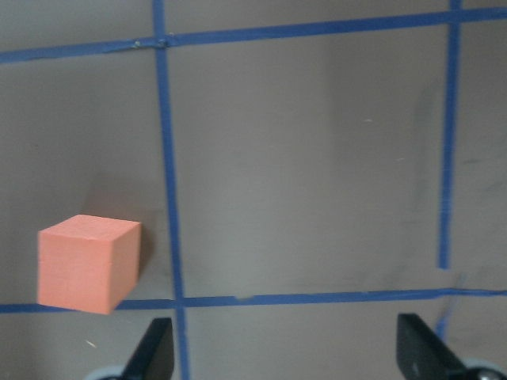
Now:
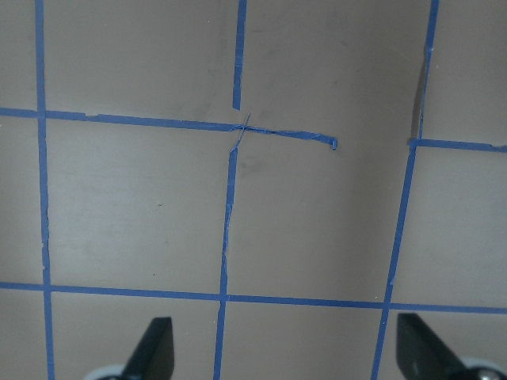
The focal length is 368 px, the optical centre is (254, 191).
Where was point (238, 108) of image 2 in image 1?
[445, 267]
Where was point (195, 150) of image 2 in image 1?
[386, 327]
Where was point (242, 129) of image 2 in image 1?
[453, 294]
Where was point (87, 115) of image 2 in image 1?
[238, 297]
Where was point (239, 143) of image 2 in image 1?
[448, 313]
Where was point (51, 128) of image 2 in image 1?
[192, 318]
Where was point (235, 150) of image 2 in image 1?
[442, 322]
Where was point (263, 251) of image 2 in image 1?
out of view
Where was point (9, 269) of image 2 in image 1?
out of view
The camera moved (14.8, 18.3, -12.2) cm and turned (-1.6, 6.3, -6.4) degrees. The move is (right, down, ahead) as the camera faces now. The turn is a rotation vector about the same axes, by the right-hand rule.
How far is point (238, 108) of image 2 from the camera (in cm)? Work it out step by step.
Match in image 1: (445, 267)
Lens distortion: small
With the camera's turn undone = (445, 267) rotated by (1.6, -6.3, 6.4) degrees = (387, 271)
Shift in y = 271 - 108 = 163 px
Pixels from centre = 271 - 191 = 80 px
Depth = (focal length * move down - pixels from centre * move ahead) / shift = (368 * 18.3 - 80 * (-12.2)) / 163 = (6734.4 - (-976)) / 163 = 7710.4 / 163 = 47.3 cm
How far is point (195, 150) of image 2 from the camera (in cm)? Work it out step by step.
Match in image 1: (386, 327)
Lens distortion: small
With the camera's turn undone = (386, 327) rotated by (1.6, -6.3, 6.4) degrees = (326, 323)
Shift in y = 323 - 150 = 173 px
Pixels from centre = 323 - 191 = 132 px
Depth = (focal length * move down - pixels from centre * move ahead) / shift = (368 * 18.3 - 132 * (-12.2)) / 173 = (6734.4 - (-1610.4)) / 173 = 8344.8 / 173 = 48.2 cm
